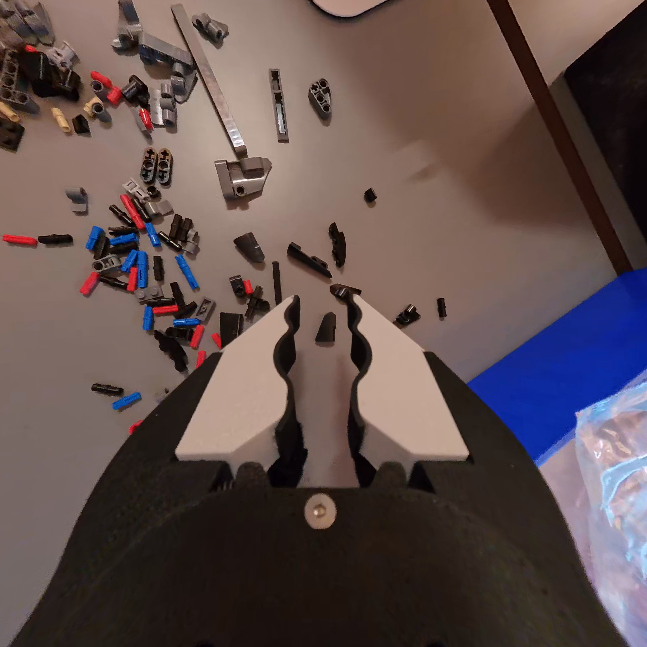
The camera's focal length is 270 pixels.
The spot at [619, 585] is at a depth of 133 millimetres.
As far as I can tell, the spot at [276, 374] is 83 millimetres from the camera.
The photo places the spot at [292, 58] at a depth of 203 millimetres.
The spot at [229, 368] is at a depth of 86 millimetres.
